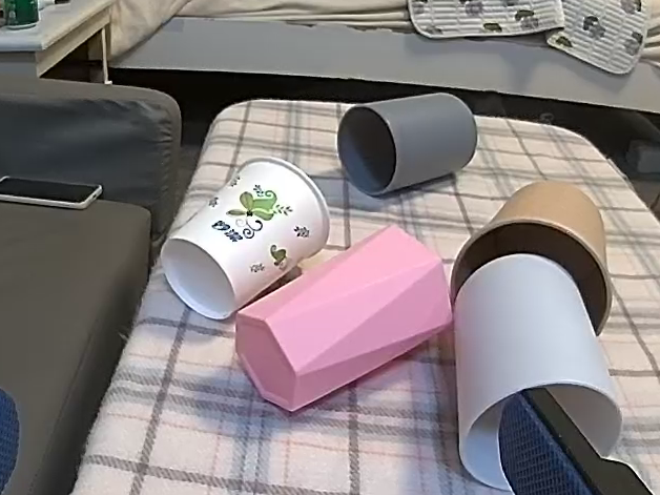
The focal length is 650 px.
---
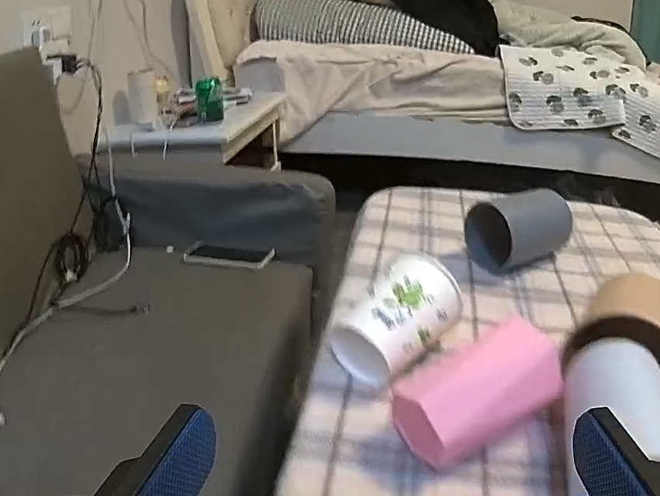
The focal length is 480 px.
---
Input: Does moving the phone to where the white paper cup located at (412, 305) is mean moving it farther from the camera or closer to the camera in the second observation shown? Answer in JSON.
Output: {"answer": "closer"}
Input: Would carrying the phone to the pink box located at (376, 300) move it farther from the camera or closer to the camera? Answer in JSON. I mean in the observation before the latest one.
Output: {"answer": "closer"}
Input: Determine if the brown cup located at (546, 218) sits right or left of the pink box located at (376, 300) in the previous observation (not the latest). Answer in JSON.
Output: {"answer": "right"}
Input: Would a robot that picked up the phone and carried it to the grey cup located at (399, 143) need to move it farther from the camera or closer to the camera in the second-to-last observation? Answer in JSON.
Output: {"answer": "closer"}
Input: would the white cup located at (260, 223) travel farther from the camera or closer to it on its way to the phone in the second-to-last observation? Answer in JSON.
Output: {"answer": "farther"}
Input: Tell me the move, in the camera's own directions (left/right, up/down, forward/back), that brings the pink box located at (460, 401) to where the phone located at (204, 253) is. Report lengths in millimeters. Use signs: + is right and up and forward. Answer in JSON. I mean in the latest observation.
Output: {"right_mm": -390, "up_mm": 117, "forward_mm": 593}
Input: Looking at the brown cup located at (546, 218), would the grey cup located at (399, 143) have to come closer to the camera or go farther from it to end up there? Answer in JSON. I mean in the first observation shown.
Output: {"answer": "closer"}
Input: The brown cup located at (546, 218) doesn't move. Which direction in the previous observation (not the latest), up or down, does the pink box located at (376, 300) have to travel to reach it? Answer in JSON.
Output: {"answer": "up"}
